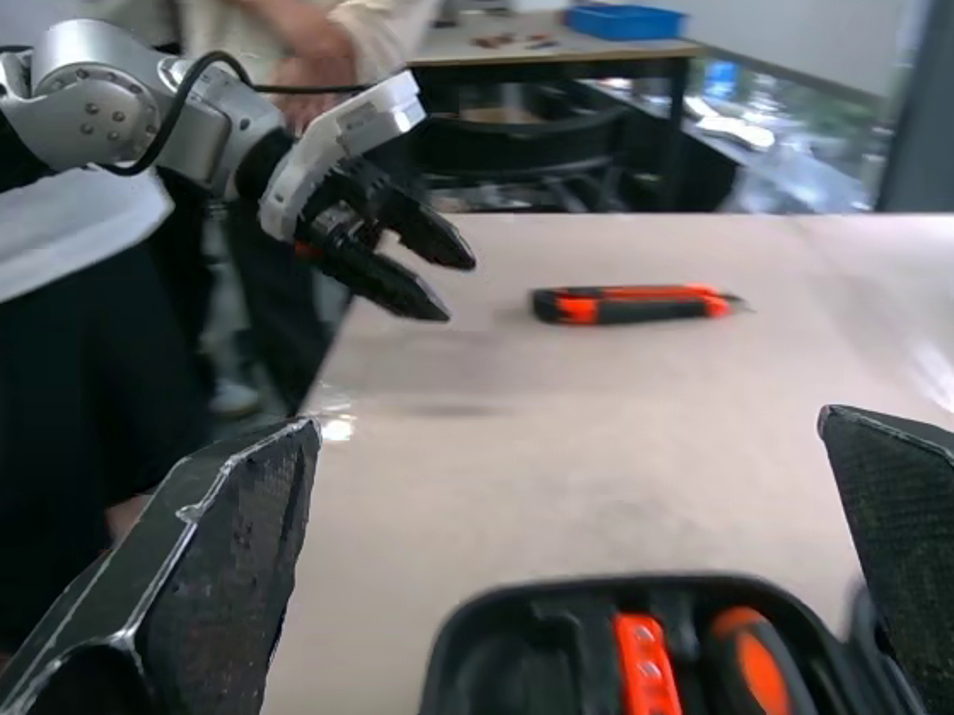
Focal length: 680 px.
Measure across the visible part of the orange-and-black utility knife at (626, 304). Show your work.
Actual size ≈ 15.4 cm
Edge pixels: (533, 308), (741, 301)
Apparent size = sqrt((741 - 533)^2 + (308 - 301)^2) = 208 px
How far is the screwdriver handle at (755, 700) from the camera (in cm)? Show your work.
Actual size ≈ 2.7 cm
Edge pixels: (727, 713), (802, 679)
Apparent size = sqrt((802 - 727)^2 + (713 - 679)^2) = 82 px
Depth = focal length * actual size / apparent size = 680 * 2.7 / 82 = 22.4 cm
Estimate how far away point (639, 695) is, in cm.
21.6
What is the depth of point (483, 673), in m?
0.23
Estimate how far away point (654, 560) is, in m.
0.29
